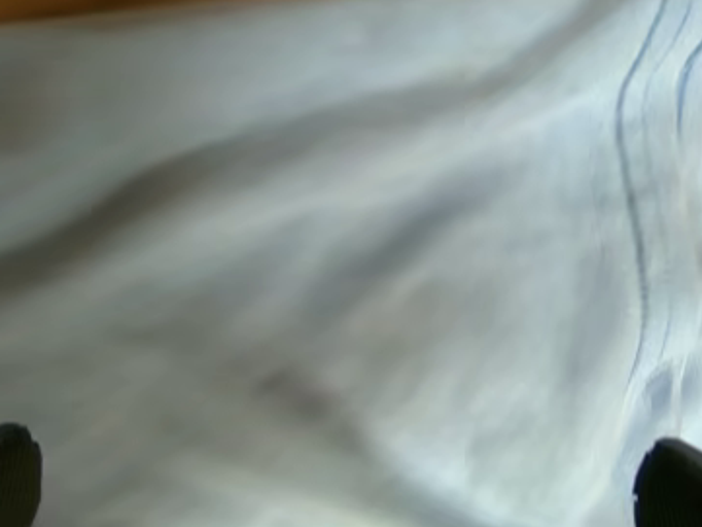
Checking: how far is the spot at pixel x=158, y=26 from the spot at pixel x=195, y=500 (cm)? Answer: The distance is about 13.6 centimeters.
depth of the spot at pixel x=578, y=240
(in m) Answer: 0.186 meters, roughly.
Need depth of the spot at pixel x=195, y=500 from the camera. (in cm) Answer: Its depth is about 19.3 centimeters.
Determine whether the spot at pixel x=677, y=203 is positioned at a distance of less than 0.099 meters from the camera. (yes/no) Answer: No
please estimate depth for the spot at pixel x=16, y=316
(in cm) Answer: 16.2 centimeters or so.
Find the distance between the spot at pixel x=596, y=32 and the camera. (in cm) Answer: 16.4 centimeters or so.
